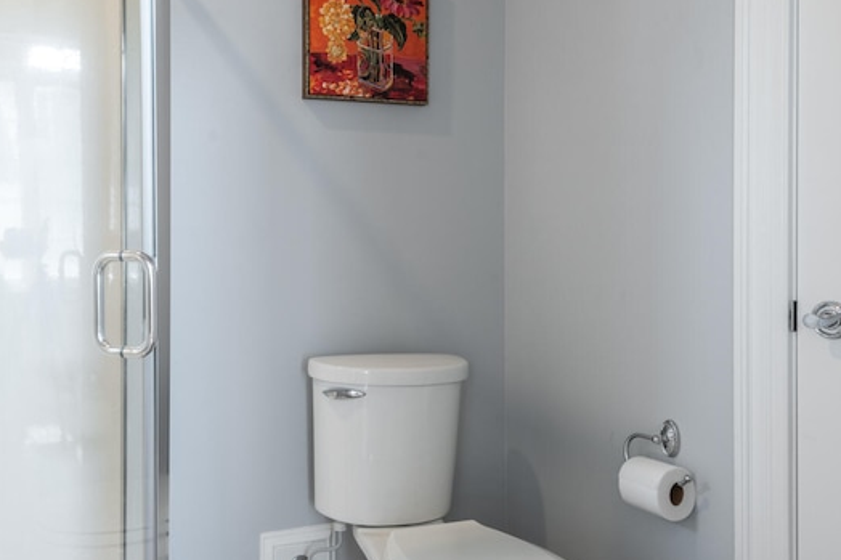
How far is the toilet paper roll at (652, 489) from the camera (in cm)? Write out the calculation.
Endpoints: (618, 470), (696, 502)
True size ≈ 16.7 cm
Size in pixels = sqrt((696 - 618)^2 + (502 - 470)^2) = 84 px
Focal length ≈ 810 px
Distance = focal length * true size / size in pixels = 810 * 16.7 / 84 = 161.0 cm
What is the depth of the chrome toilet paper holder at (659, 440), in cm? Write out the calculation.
Endpoints: (624, 444), (681, 444)
True size ≈ 12.0 cm
Size in pixels = 681 - 624 = 57 px
Distance = focal length * true size / size in pixels = 810 * 12.0 / 57 = 170.5 cm
